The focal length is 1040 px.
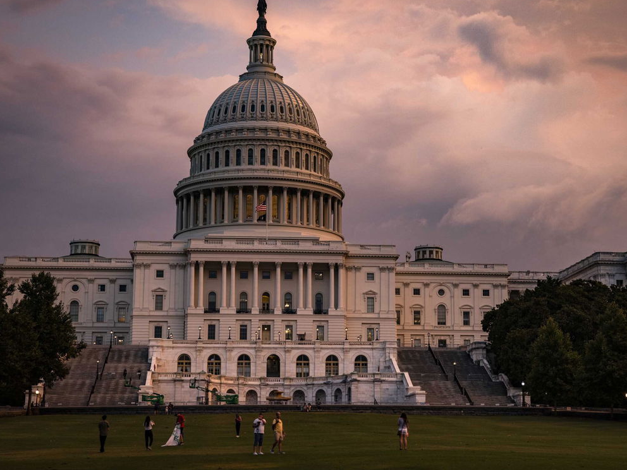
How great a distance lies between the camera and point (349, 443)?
53.5m

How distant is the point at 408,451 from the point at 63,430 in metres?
24.4

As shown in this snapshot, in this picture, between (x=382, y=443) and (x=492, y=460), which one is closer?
(x=492, y=460)

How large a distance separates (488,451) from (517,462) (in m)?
5.34

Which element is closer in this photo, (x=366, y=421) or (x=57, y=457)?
(x=57, y=457)

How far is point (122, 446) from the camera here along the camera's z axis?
169 feet

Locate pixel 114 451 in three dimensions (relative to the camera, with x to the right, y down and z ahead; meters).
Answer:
(-9.20, 10.02, 48.47)

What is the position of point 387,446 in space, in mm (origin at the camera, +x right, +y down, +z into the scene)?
(3617, 10324, 50720)

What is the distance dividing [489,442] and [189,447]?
51.7 ft

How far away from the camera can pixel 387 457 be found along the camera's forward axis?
44879 mm

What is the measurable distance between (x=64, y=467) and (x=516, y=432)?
31072 millimetres

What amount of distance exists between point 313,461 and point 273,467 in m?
2.67

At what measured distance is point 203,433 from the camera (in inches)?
2374

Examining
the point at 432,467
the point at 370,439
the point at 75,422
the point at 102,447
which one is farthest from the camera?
the point at 75,422

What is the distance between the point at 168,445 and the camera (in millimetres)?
51216

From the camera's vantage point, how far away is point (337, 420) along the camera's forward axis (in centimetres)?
7219

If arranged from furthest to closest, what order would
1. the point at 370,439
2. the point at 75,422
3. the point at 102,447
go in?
1. the point at 75,422
2. the point at 370,439
3. the point at 102,447

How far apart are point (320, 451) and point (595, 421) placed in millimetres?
32500

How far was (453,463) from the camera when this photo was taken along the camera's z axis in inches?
1642

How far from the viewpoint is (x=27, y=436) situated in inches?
2274

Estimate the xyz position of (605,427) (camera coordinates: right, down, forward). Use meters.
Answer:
(18.48, 12.19, 65.72)

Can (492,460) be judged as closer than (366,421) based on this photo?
Yes

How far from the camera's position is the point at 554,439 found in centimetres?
5566
